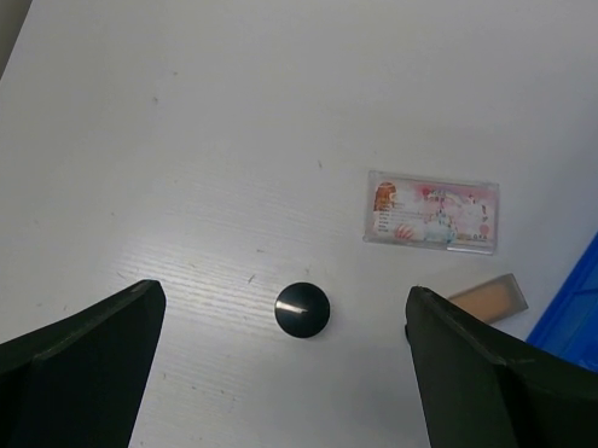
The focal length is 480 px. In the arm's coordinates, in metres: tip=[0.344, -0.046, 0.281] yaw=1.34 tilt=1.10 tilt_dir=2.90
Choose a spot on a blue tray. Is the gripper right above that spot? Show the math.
Blue tray: at (597, 303)
Going straight down, the gripper lands at: (289, 326)
Gap right in the image ≈ 0.216 m
Gap up in the image ≈ 0.014 m
Image right, in the arm's axes = (cos(yaw), sin(yaw)) = (cos(1.34), sin(1.34)) = (0.229, 0.973)
Image up, in the arm's axes = (-sin(yaw), cos(yaw)) = (-0.973, 0.229)
Move = gap right × image right + gap up × image up = 0.216 × (0.229, 0.973) + 0.014 × (-0.973, 0.229) = (0.036, 0.213) m
Target = tip + move = (0.344, -0.046) + (0.036, 0.213) = (0.380, 0.167) m
Distance to move = √(0.036² + 0.213²) = 0.216 m
Lined up (within 0.02 m)? 0.216 ≥ 0.02, so no
